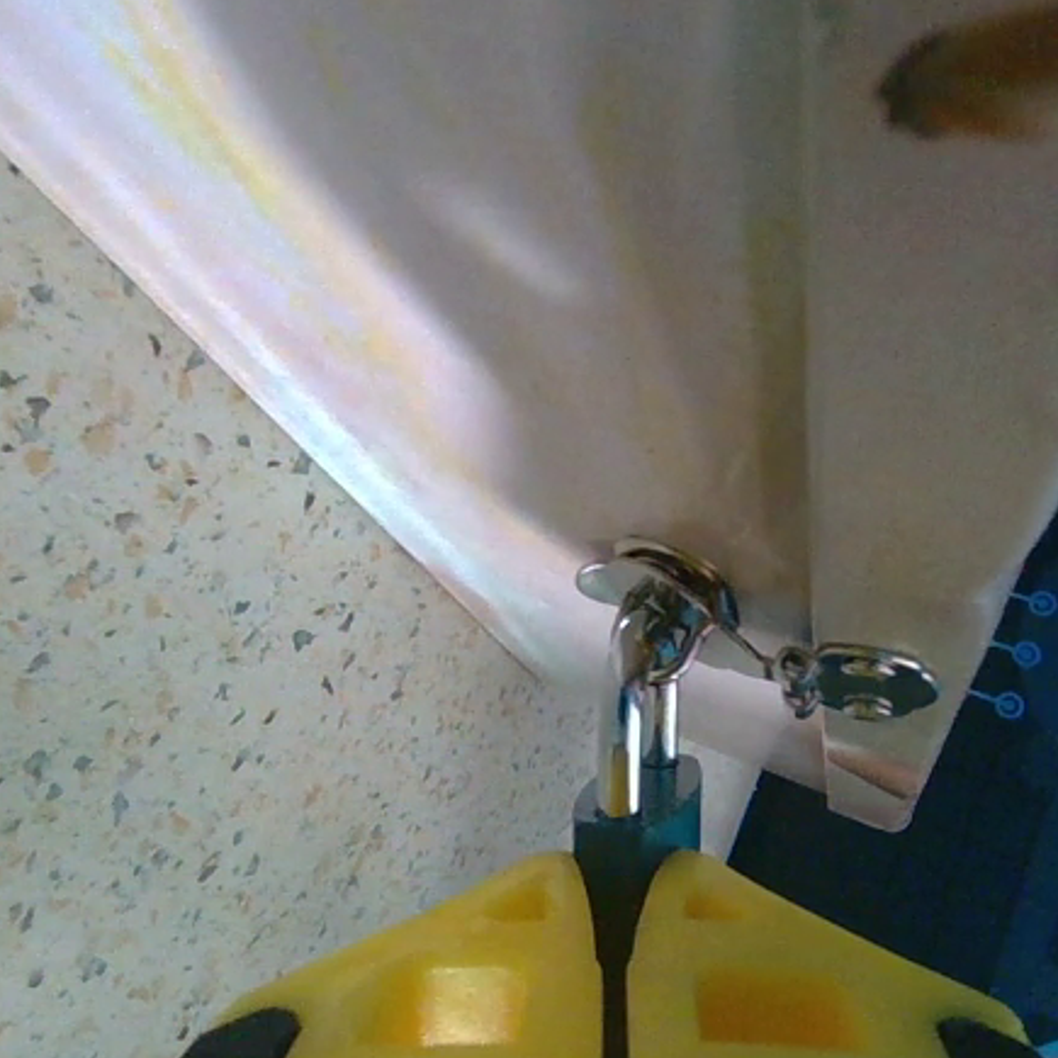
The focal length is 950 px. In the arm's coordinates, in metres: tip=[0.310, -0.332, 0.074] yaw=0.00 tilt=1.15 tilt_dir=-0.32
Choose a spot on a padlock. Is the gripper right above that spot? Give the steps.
Padlock: at (631, 828)
Spot straight below the gripper: (153, 700)
Offset right in the picture: about 0.004 m
Offset up in the picture: about 0.010 m, ignoring height (the point only appears below the landing spot because of the viewpoint)
Picture right, in the arm's axes = (cos(yaw), sin(yaw)) = (cos(0.00), sin(0.00)) = (1.000, 0.000)
Picture up, in the arm's axes = (-sin(yaw), cos(yaw)) = (0.000, 1.000)
Move = offset right * picture right + offset up * picture up = 0.004 * (1.000, 0.000) + 0.010 * (0.000, 1.000) = (0.004, 0.010) m
New position = tip + move = (0.310, -0.332) + (0.004, 0.010) = (0.314, -0.322) m
Length of the move = sqrt(0.004^2 + 0.010^2) = 0.011 m
Lined up (within 0.02 m)? 0.011 < 0.02, so yes
